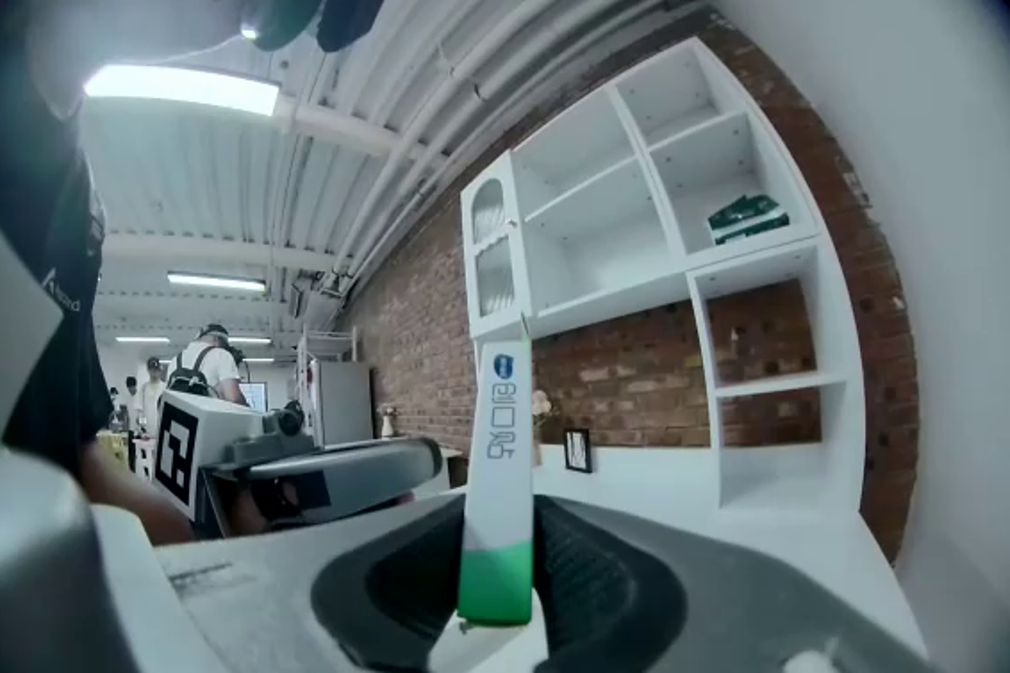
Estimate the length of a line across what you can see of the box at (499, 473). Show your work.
Physical size: about 2.4 cm
Edges: (468, 473), (532, 473)
Size in pixels = 532 - 468 = 64 px
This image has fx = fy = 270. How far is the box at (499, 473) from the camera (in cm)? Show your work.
Depth = focal length * physical size / size in pixels = 270 * 2.4 / 64 = 10.1 cm
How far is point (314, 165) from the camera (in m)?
1.692
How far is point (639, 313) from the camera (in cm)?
87.2
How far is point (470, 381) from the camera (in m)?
1.563
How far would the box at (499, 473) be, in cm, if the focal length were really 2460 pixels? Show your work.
Depth = focal length * physical size / size in pixels = 2460 * 2.4 / 64 = 92.2 cm
